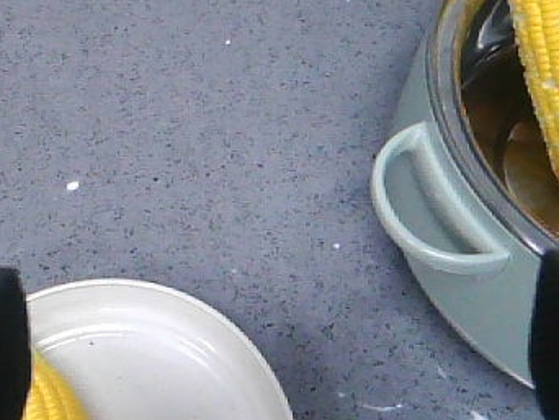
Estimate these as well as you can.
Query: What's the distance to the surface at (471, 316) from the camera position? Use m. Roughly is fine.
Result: It's roughly 0.40m from the lens.
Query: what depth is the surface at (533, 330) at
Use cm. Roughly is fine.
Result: Roughly 13cm from the viewpoint.
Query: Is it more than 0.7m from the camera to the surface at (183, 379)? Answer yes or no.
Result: No.
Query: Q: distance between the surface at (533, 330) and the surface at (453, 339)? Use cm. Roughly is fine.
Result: The distance is about 33cm.
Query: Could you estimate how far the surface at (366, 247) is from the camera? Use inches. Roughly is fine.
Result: That's 19in.
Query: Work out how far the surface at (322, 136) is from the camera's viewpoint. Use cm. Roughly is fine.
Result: 51cm or so.
